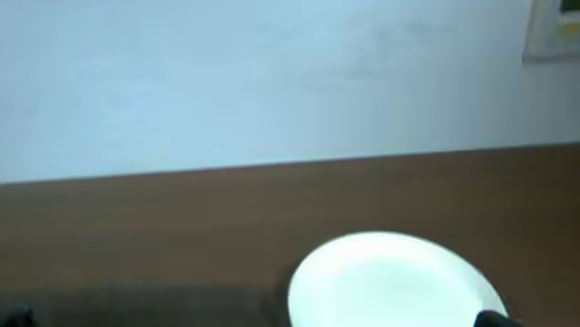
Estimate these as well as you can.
Prompt: Quick one: depth of the surface at (292, 6)? A rough figure will do.
Response: 0.58 meters.

Prompt: Using depth, how far is the surface at (464, 273) from the surface at (525, 142)? A rough figure will do.
Response: About 0.33 meters apart.

Prompt: Based on this photo, what's the distance between the surface at (90, 261) and the surface at (231, 262)? A rough figure will do.
Response: About 0.17 meters, straight-line.

Prompt: how far apart the surface at (323, 76) and the surface at (292, 6)
A rough figure will do.
Response: The distance is about 0.10 meters.

Prompt: the depth at the surface at (525, 142)? A rough figure will do.
Response: Approximately 0.69 meters.

Prompt: If I'm looking through this camera, how far away is the surface at (464, 273)? A rough figure will do.
Response: It's 0.45 meters away.

